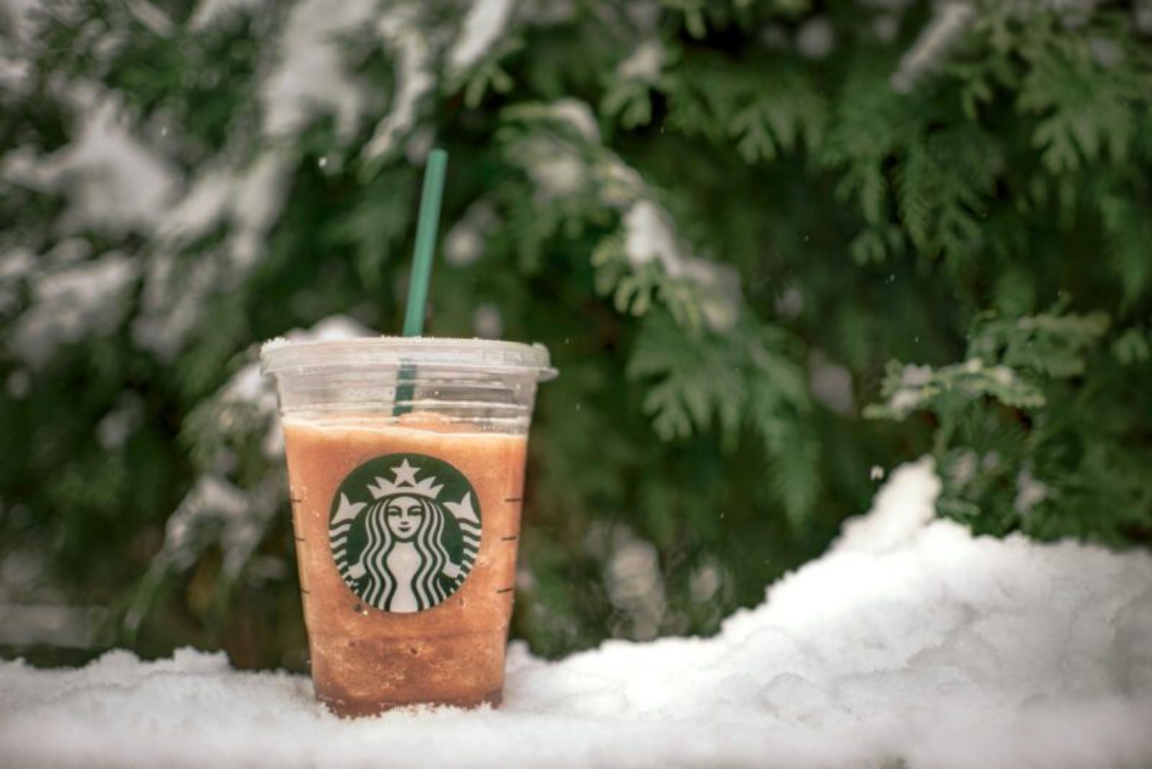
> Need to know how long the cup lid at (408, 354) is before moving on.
10.0 cm
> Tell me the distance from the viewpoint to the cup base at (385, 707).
48.5 cm
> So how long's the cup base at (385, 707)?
5.9 cm
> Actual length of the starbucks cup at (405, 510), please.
12.5 cm
